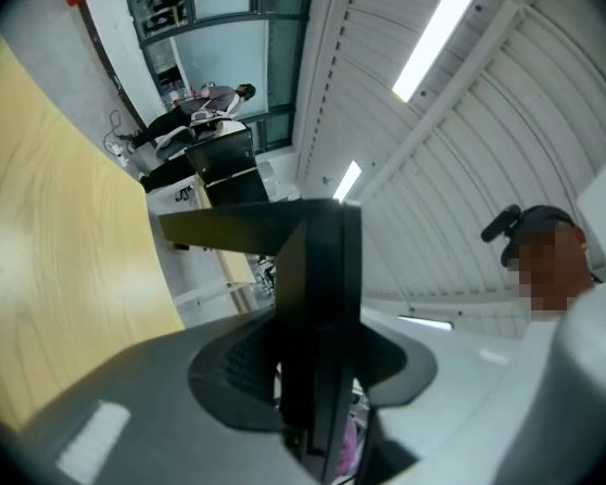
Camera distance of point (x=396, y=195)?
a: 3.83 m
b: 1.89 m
b: 1.89 m
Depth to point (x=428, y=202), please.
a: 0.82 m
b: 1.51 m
b: 1.51 m
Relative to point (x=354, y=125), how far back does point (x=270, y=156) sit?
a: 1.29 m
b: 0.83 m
a: 1.29 m
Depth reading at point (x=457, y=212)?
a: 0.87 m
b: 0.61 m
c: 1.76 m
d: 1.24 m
d: 1.24 m
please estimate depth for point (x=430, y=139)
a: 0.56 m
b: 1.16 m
b: 1.16 m
